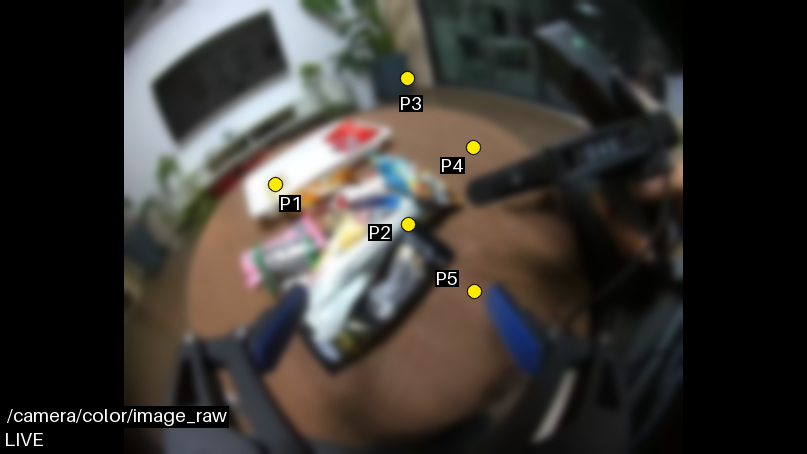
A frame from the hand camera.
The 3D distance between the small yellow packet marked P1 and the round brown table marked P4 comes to 37.2cm.
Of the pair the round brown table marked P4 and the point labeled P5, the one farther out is the round brown table marked P4.
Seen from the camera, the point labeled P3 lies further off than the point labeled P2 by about 185.0cm.
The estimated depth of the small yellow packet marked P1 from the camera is 37.5cm.
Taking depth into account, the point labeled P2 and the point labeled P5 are 8.6cm apart.
